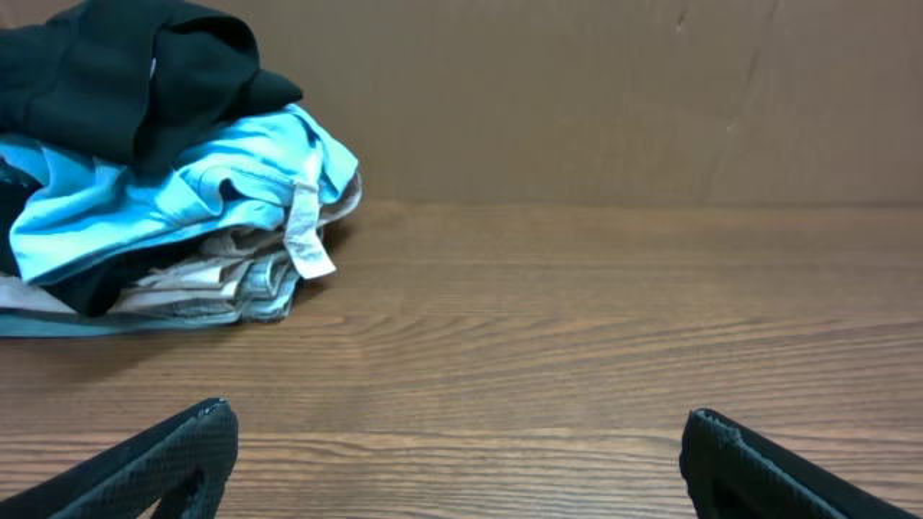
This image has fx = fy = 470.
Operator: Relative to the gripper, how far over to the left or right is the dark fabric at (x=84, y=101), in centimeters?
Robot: left: 22
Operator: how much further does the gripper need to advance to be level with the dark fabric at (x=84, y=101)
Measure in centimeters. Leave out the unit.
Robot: 22
